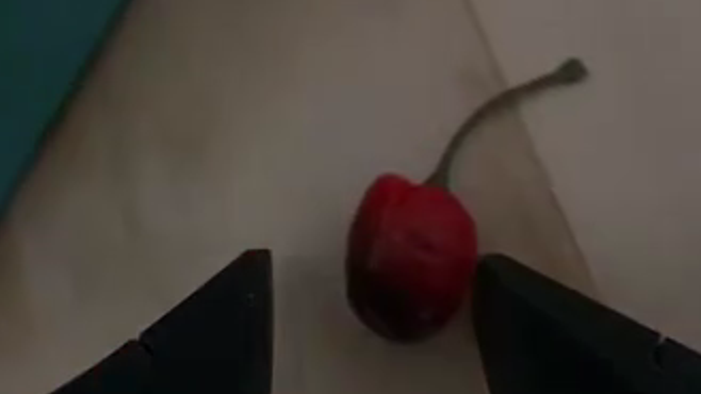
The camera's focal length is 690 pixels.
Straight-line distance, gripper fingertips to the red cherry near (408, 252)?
0.4in
